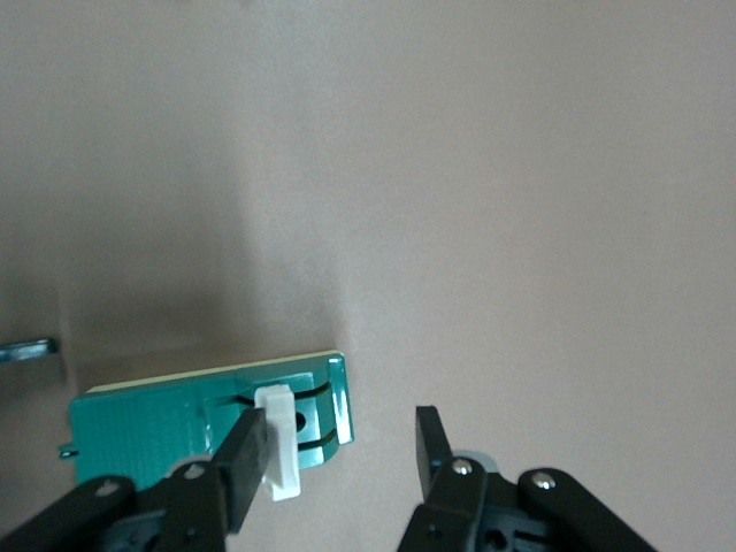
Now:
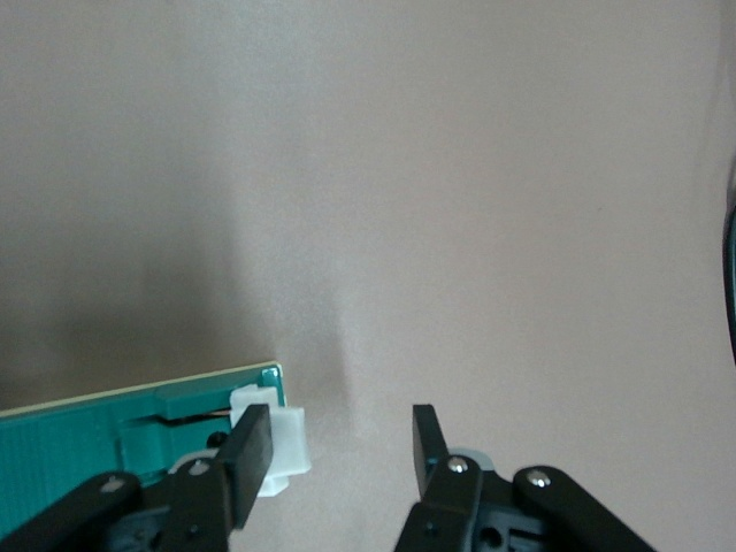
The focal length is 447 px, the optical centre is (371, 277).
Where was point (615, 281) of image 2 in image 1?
[656, 282]
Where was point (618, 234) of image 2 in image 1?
[660, 236]
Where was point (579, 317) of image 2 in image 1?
[618, 317]
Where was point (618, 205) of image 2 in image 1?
[662, 208]
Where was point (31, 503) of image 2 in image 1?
[132, 467]
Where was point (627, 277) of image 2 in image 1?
[667, 279]
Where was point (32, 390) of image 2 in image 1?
[123, 368]
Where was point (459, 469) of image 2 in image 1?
on the gripper
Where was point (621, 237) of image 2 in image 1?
[664, 240]
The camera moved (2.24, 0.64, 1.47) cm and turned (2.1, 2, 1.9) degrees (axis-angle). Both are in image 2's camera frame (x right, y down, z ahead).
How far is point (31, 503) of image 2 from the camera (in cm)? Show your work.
Match in image 1: (132, 467)
Lens distortion: small
Corrected for the turn = (132, 467) rotated by (-2.1, -2, -1.9) degrees = (114, 499)
Shift in x = 114 - 31 = 83 px
Pixels from centre = 114 - 371 = -257 px
Depth = (focal length · move right - pixels from centre · move ahead) / shift = (447 · 2.24 - (-257) · 1.47) / 83 = (1001.28 - (-377.79)) / 83 = 1379.07 / 83 = 16.6 cm
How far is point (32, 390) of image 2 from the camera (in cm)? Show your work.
Match in image 1: (123, 368)
Lens distortion: small
Corrected for the turn = (123, 368) rotated by (-2.1, -2, -1.9) degrees = (103, 396)
Shift in x = 103 - 32 = 71 px
Pixels from centre = 103 - 371 = -268 px
Depth = (focal length · move right - pixels from centre · move ahead) / shift = (447 · 2.24 - (-268) · 1.47) / 71 = (1001.28 - (-393.96)) / 71 = 1395.24 / 71 = 19.7 cm
